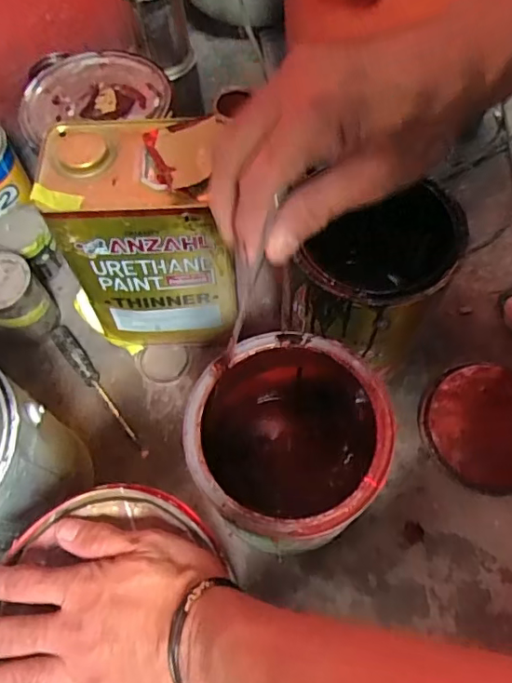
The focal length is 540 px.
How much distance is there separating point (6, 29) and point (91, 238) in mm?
392

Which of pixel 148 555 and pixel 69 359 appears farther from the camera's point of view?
pixel 69 359

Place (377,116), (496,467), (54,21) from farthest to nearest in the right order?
(54,21) → (496,467) → (377,116)

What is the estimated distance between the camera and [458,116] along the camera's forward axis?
0.890ft

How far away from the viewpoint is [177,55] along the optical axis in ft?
2.298

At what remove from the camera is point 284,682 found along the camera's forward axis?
0.212 meters

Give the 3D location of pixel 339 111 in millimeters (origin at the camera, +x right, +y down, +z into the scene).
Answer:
(39, -108, 256)

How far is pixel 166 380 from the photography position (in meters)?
0.640

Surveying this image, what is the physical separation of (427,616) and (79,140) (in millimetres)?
553

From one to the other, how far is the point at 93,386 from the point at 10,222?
0.728 ft

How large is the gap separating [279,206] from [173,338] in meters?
0.373

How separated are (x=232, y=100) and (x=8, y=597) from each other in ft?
2.127

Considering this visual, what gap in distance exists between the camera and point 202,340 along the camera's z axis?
2.104ft

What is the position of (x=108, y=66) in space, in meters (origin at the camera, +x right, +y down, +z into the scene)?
(-0.155, -0.290, 0.573)

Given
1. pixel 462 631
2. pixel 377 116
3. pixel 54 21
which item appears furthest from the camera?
pixel 54 21

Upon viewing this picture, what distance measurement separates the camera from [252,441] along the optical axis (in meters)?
0.579

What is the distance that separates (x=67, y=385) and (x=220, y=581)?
0.368 m

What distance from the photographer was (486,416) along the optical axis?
1.993 feet

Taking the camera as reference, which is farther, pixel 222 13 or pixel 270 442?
pixel 222 13

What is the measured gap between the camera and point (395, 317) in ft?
1.574

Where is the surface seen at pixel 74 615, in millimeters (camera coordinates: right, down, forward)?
(-109, 165, 327)

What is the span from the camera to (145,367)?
0.650 metres

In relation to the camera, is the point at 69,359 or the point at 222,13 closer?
the point at 69,359
